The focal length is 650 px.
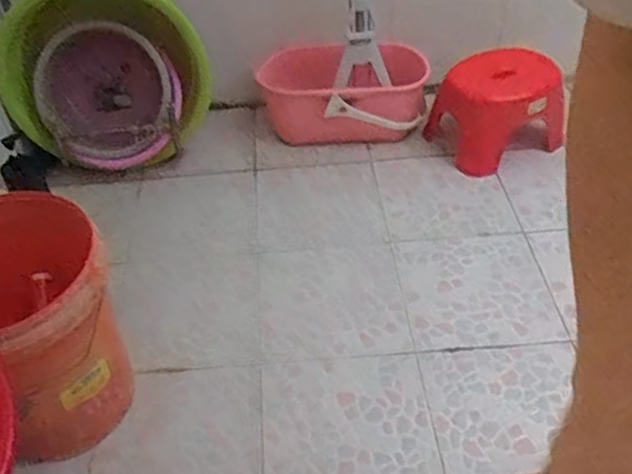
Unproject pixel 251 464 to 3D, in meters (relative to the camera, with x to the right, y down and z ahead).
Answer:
(-0.109, 0.385, 1.093)

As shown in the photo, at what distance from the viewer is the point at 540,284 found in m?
1.352

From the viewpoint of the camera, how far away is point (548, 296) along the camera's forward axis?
1.330 metres

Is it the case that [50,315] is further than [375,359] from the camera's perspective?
No

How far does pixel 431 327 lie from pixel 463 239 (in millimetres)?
276

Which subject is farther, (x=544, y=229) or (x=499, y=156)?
(x=499, y=156)

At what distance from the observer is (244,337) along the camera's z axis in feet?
4.231

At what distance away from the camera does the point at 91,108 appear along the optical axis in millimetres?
1483

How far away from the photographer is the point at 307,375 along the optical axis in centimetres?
122.5

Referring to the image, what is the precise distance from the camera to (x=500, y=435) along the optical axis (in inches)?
44.00

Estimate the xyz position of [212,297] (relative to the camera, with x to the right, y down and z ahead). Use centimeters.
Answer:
(-21.8, 12.8, 135.3)

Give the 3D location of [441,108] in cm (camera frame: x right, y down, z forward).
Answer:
(32.8, -33.8, 172.9)

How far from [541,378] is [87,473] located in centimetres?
81.6

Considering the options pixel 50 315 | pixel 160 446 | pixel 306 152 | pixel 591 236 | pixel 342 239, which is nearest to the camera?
pixel 591 236

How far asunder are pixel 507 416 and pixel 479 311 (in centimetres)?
23.6

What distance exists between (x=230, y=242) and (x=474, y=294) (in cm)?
54.3

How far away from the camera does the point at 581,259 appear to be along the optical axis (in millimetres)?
402

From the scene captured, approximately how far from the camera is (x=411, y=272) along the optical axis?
4.586 feet

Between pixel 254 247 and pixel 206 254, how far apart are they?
11.3 centimetres

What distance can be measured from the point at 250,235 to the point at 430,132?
58.1 centimetres

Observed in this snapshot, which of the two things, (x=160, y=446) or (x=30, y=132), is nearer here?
(x=160, y=446)

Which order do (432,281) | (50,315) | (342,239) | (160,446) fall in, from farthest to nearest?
1. (342,239)
2. (432,281)
3. (160,446)
4. (50,315)

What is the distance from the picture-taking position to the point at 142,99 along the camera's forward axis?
1.594 meters
